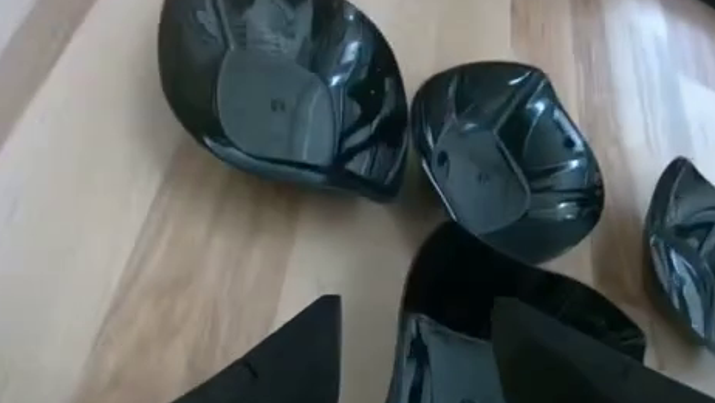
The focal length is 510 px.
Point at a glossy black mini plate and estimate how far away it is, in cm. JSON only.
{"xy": [509, 160], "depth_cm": 19.7}
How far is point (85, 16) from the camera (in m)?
0.188
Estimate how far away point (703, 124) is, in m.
0.298
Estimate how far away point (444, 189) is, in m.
0.182
